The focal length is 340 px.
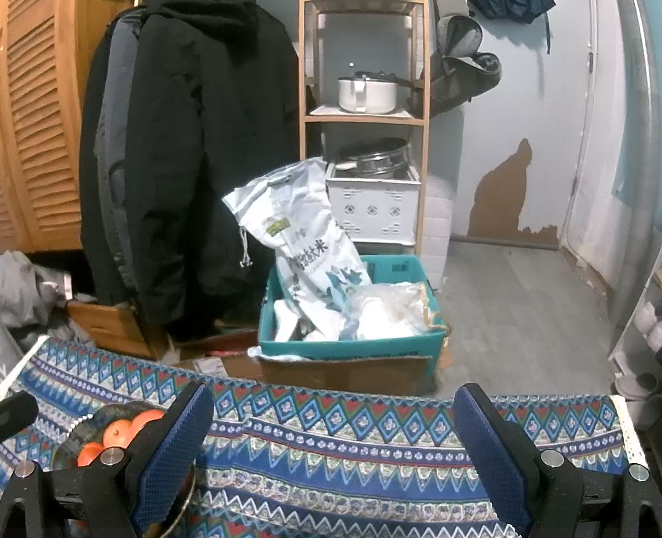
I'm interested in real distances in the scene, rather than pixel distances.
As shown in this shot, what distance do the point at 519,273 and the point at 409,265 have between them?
36.47 inches

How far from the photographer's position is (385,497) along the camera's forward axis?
346mm

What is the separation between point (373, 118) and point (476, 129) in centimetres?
92.7

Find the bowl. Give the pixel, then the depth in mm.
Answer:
[72, 445], 347 mm

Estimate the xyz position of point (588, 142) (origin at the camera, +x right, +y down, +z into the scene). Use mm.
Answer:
(1290, -671, 1280)

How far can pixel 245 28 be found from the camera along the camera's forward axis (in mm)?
641

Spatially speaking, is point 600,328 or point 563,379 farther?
point 600,328

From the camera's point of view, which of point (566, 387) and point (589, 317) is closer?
point (566, 387)

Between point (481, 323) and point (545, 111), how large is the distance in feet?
3.568

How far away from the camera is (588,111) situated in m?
1.211

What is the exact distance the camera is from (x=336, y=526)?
1.027 feet

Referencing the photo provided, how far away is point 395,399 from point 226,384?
253 millimetres

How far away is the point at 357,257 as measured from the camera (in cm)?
76.5

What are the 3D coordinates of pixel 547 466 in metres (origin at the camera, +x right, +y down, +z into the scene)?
(0.054, 0.048, 0.062)

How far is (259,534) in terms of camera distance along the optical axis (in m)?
0.289

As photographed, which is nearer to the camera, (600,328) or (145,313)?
(145,313)

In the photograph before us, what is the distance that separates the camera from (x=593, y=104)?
117.2cm

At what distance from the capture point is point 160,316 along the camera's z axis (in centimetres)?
68.7
